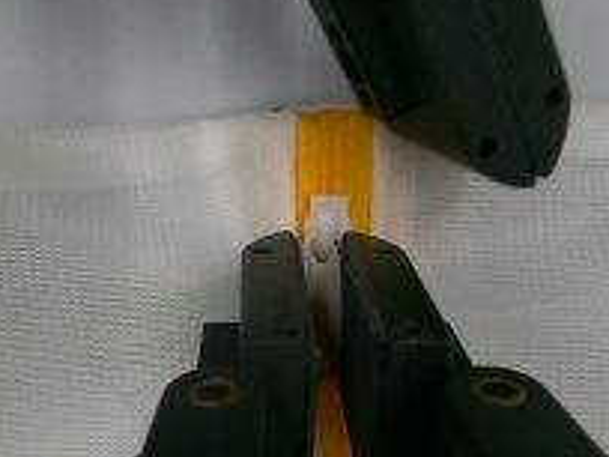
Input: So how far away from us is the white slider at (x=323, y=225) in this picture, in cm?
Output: 10.2 centimetres
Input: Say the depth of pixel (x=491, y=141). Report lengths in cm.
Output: 8.7 centimetres
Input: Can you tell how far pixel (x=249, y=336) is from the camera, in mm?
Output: 67 millimetres
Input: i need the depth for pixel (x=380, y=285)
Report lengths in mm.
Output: 78 millimetres
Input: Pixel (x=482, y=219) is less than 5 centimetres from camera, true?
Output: no
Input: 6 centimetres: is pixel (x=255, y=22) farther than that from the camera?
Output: yes
